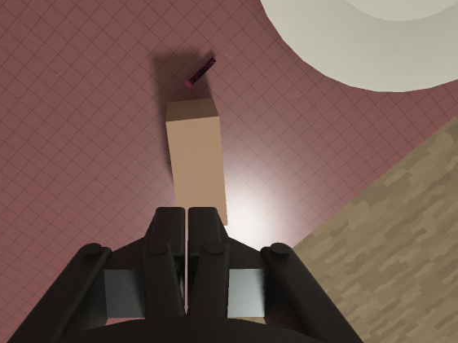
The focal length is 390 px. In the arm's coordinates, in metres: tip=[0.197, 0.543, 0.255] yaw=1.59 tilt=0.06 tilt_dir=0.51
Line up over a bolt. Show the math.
Bolt: at (199, 74)
Going straight down, the gripper lands at: (179, 76)
Error right in the image ~ 0.016 m
Error up in the image ~ 0.003 m
Image right, in the arm's axes = (cos(yaw), sin(yaw)) = (cos(1.59), sin(1.59)) = (-0.019, 1.000)
Image up, in the arm's axes = (-sin(yaw), cos(yaw)) = (-1.000, -0.019)
Move = error right * image right + error up * image up = 0.016 * (-0.019, 1.000) + 0.003 * (-1.000, -0.019) = (-0.003, 0.016) m
Goal = tip + move = (0.197, 0.543) + (-0.003, 0.016) = (0.194, 0.559) m
Distance to move = sqrt((-0.003)**2 + 0.016**2) = 0.016 m
Lined up before moving (within 0.02 m)? 0.016 < 0.02, so yes
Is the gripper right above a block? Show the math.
Block: at (196, 155)
Going straight down, the gripper lands at: (179, 76)
Error right in the image ~ 0.012 m
Error up in the image ~ -0.050 m
Image right, in the arm's axes = (cos(yaw), sin(yaw)) = (cos(1.59), sin(1.59)) = (-0.019, 1.000)
Image up, in the arm's axes = (-sin(yaw), cos(yaw)) = (-1.000, -0.019)
Move = error right * image right + error up * image up = 0.012 * (-0.019, 1.000) + (-0.050) * (-1.000, -0.019) = (0.050, 0.013) m
Goal = tip + move = (0.197, 0.543) + (0.050, 0.013) = (0.247, 0.556) m
Distance to move = sqrt(0.050**2 + 0.013**2) = 0.052 m
Lined up (within 0.02 m)? 0.052 >= 0.02, so no
